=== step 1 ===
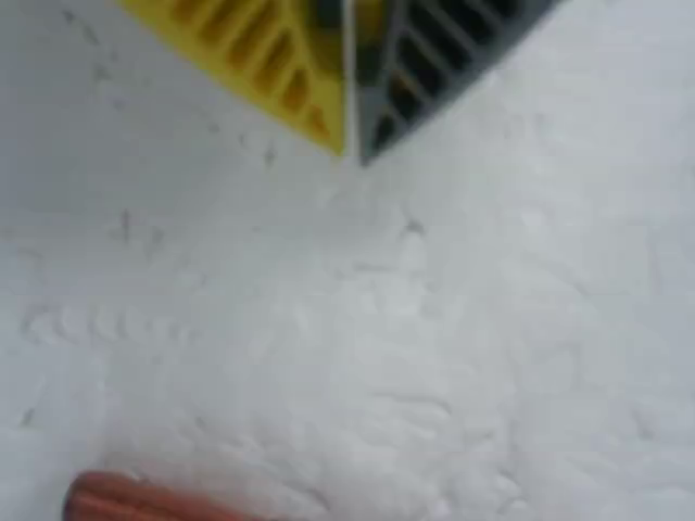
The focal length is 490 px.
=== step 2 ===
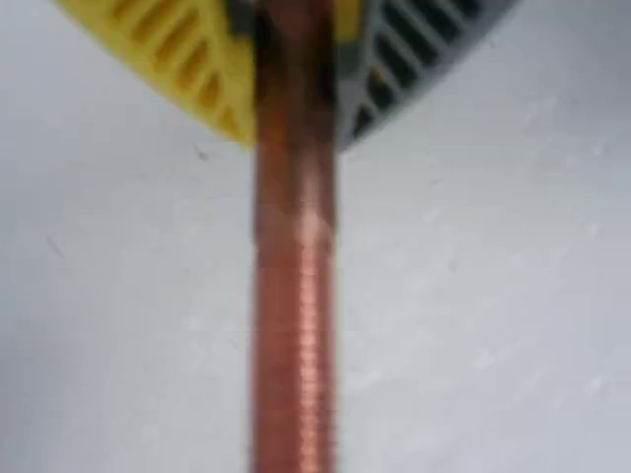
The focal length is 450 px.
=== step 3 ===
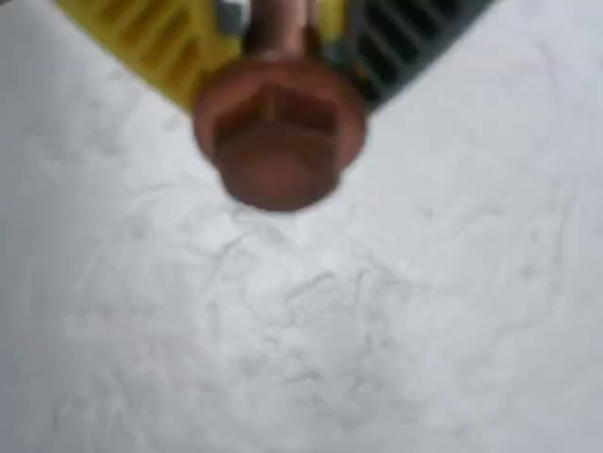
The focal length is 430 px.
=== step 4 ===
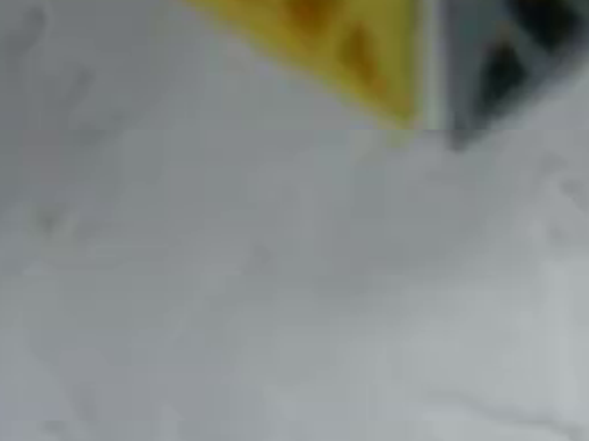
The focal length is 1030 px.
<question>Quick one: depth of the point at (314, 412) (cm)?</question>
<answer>16.4 centimeters</answer>
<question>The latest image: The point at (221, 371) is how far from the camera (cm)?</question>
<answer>16.8 centimeters</answer>
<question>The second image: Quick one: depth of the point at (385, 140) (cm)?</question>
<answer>18.3 centimeters</answer>
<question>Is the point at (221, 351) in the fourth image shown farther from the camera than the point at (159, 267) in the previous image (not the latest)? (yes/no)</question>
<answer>no</answer>
